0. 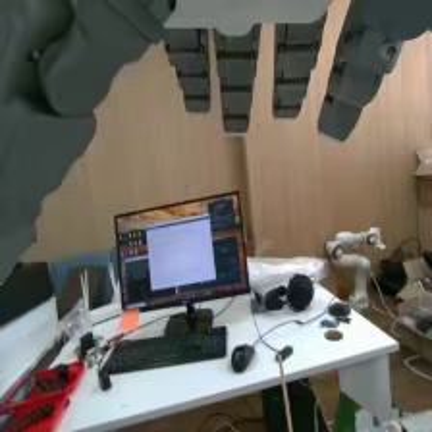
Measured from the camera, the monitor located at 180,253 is 107.7 centimetres away.
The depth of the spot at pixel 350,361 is 76.3 centimetres.
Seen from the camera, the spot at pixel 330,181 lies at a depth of 266.6 centimetres.
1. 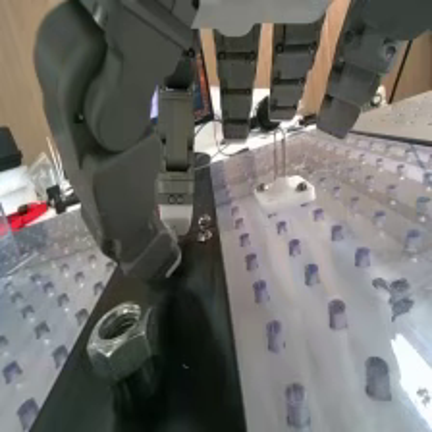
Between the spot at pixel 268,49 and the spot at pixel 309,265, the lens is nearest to the spot at pixel 309,265.
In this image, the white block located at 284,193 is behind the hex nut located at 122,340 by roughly 11.6 centimetres.
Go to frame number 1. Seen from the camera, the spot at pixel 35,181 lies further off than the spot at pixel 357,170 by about 83.2 centimetres.
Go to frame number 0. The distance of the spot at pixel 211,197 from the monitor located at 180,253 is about 21.3 centimetres.
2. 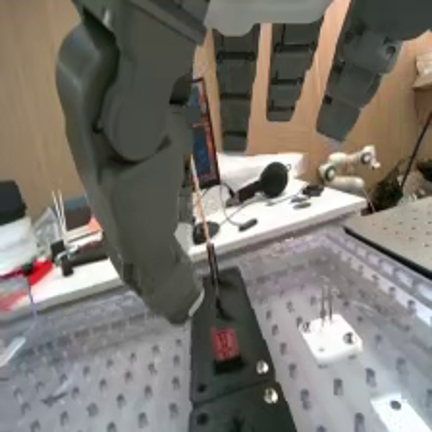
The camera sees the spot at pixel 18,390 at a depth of 27.1 centimetres.
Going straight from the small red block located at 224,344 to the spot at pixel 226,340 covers 0.3 centimetres.
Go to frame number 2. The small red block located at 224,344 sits 21.8 centimetres from the camera.
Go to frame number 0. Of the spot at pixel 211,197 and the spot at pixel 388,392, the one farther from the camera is the spot at pixel 211,197.
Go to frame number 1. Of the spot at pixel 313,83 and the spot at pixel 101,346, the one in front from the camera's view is the spot at pixel 101,346.
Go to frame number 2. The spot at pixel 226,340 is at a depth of 21.9 centimetres.
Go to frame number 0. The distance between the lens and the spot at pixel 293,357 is 80.2 centimetres.
